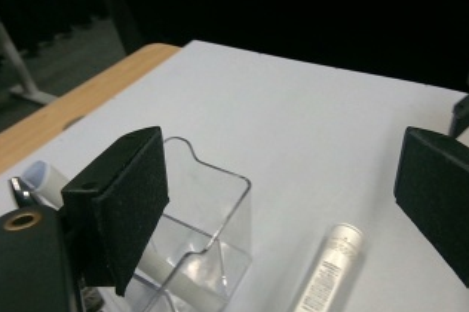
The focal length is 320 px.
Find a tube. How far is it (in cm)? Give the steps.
Pixel: (325, 280)
Edges: (308, 275), (339, 290)
Span in pixels = sqrt((339 - 308)**2 + (290 - 275)**2) = 34 px
True span ~ 2.3 cm
Depth = focal length * true span / span in pixels = 320 * 2.3 / 34 = 21.6 cm
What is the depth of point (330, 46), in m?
0.776
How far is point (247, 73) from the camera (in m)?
0.473
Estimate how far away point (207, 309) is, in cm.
19.5
